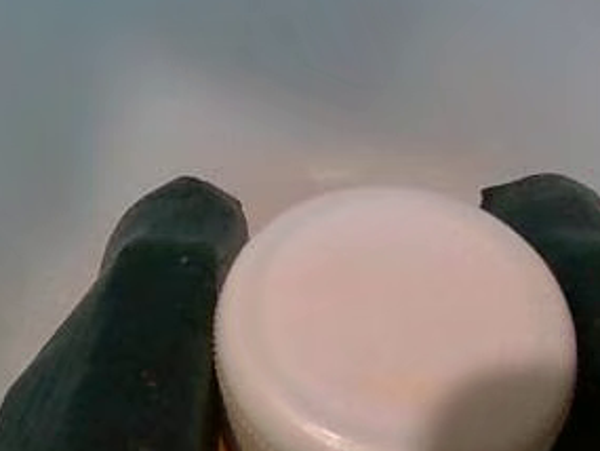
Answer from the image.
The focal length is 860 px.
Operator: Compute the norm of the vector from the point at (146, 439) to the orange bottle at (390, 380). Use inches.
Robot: ~0.7 inches
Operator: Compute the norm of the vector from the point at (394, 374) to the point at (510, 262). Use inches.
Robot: ~0.6 inches
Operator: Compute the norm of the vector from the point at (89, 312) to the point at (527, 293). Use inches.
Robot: ~1.4 inches
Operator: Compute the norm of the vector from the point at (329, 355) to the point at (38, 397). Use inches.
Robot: ~0.8 inches
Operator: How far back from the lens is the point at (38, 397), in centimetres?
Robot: ~6.3 centimetres
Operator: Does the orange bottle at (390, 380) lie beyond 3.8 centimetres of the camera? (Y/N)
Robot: Y
